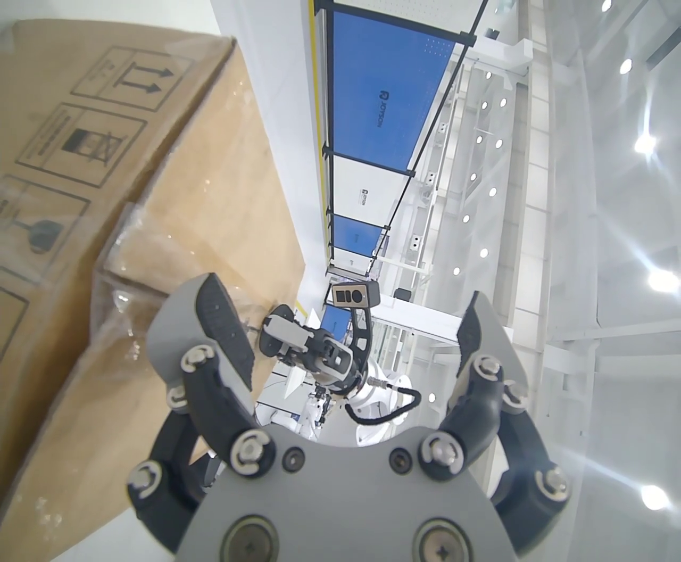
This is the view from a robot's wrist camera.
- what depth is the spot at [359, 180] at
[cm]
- 345.6 centimetres.
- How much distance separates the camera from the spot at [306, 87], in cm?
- The depth is 208.0 centimetres.
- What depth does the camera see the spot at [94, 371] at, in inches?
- 3.0 inches.
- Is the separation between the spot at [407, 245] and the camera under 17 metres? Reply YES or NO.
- YES
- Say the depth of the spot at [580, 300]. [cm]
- That's 507.1 centimetres.
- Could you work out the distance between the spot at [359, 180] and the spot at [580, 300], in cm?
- I'd say 525.9 centimetres.
